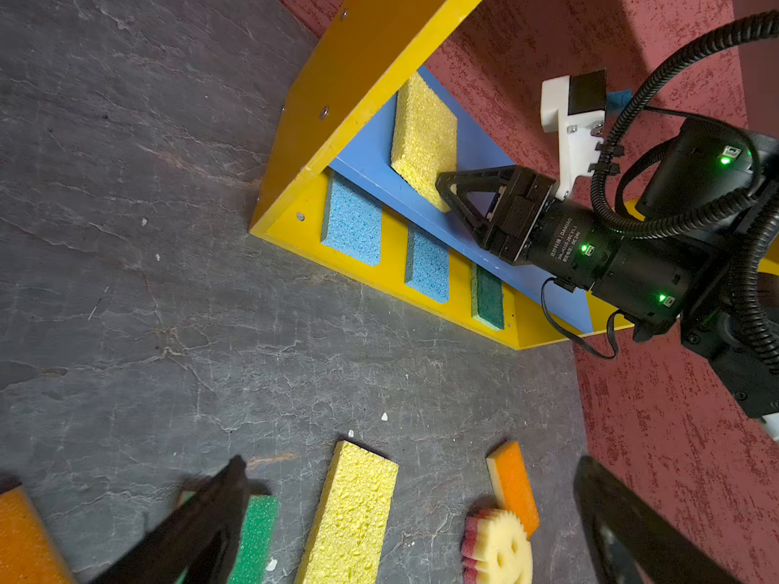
1. Going 0.29 m along the direction the fingers point: short of the board sponge at (351, 518) still? Answer yes or no.
No
2. Relative to my gripper, is the board sponge at (351, 518) on the left or the right?
Left
3. How far above or below the gripper's pointing line does the board sponge at (351, 518) sit in the in-hand camera, in m?
0.231 m down
